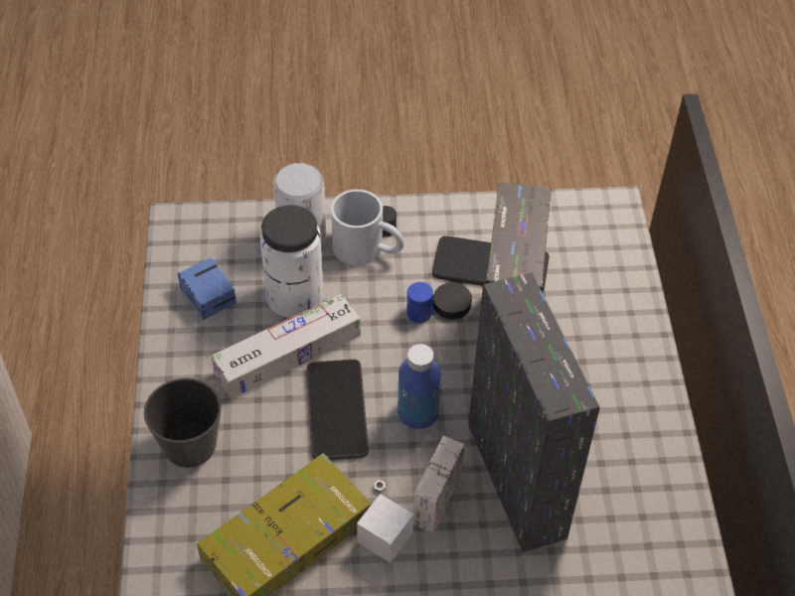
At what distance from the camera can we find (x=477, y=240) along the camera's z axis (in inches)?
70.47

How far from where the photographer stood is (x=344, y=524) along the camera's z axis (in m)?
1.488

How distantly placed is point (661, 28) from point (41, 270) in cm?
149.2

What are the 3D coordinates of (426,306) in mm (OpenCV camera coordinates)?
(38, 11, 1686)

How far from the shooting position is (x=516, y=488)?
1.465 m

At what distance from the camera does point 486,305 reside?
1.402 m

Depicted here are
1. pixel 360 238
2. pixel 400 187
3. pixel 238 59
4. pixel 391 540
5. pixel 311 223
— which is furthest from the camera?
pixel 238 59

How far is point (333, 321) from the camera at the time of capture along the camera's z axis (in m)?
1.663

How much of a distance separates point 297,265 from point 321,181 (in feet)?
0.454

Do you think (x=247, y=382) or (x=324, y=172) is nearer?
(x=247, y=382)

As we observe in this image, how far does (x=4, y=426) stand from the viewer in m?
2.119

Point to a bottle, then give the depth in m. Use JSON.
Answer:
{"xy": [418, 388], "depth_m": 1.543}

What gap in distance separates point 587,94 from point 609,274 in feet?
3.854

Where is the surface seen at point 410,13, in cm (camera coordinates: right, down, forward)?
(3.1, -65.9, 301.9)

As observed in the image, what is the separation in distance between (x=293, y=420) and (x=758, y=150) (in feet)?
5.001

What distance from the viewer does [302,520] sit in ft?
4.884

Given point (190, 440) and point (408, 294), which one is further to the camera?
point (408, 294)

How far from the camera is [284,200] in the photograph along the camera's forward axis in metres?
1.691
